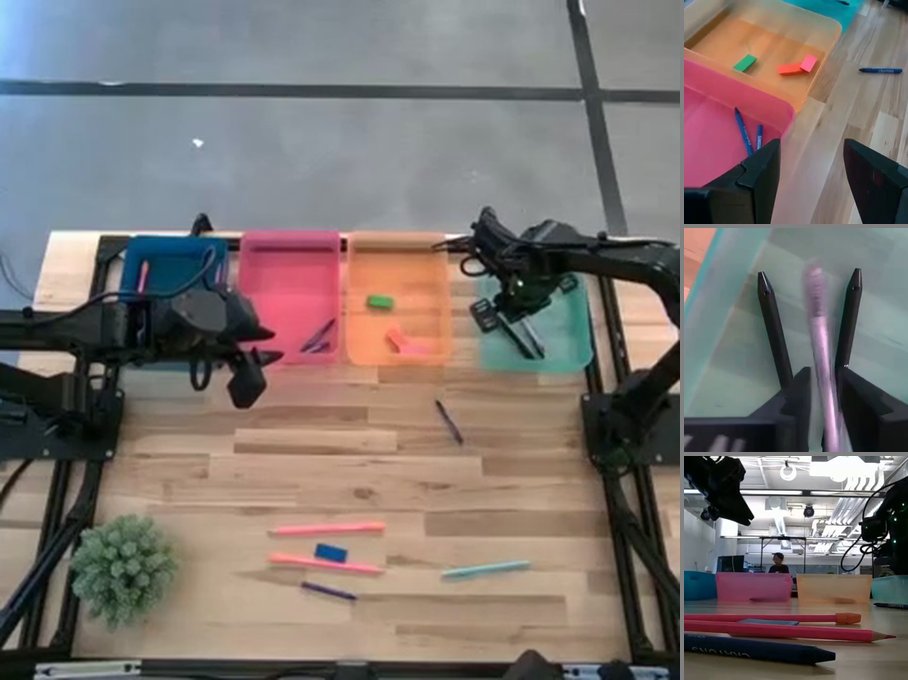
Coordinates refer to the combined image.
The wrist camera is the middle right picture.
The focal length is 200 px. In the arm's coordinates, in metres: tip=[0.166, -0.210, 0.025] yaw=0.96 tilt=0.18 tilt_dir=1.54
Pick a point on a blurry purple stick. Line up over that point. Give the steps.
Blurry purple stick: at (819, 334)
Spot straight below the gripper: (815, 354)
Error right in the picture ~ 0.002 m
Error up in the picture ~ 0.014 m
Picture right, in the arm's axes = (cos(yaw), sin(yaw)) = (cos(0.96), sin(0.96)) = (0.574, 0.819)
Picture up, in the arm's axes = (-sin(yaw), cos(yaw)) = (-0.819, 0.574)
Move = error right * picture right + error up * picture up = 0.002 * (0.574, 0.819) + 0.014 * (-0.819, 0.574) = (-0.010, 0.010) m
Target = tip + move = (0.166, -0.210) + (-0.010, 0.010) = (0.156, -0.200) m
Length of the move = sqrt((-0.010)**2 + 0.010**2) = 0.014 m
Lined up already (within 0.02 m)? 0.014 < 0.02, so yes
